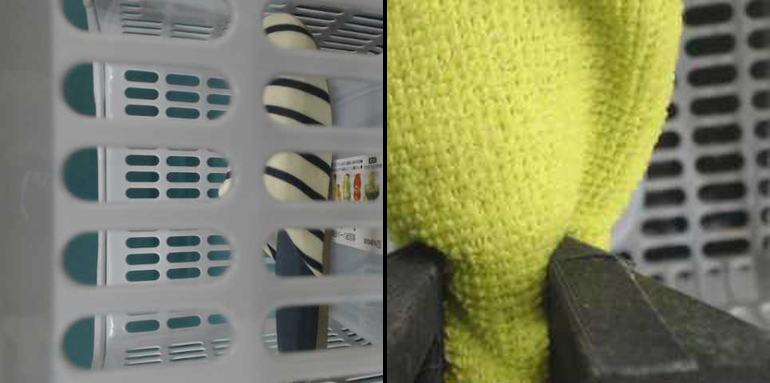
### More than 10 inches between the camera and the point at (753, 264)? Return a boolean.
true

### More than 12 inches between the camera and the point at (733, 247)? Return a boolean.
true

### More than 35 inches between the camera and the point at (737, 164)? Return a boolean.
false

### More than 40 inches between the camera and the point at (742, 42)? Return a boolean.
false

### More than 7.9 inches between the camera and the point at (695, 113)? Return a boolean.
true

